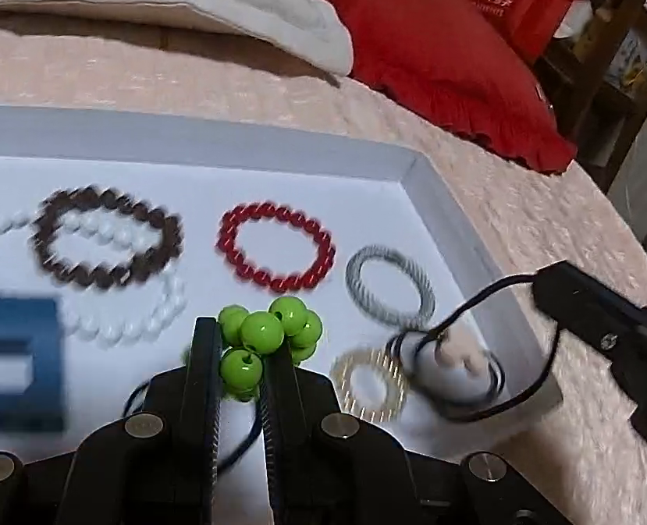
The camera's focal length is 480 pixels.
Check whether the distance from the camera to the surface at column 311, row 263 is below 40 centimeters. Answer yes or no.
yes
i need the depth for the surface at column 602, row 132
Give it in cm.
123.8 centimeters
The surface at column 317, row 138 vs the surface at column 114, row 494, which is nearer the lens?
the surface at column 114, row 494
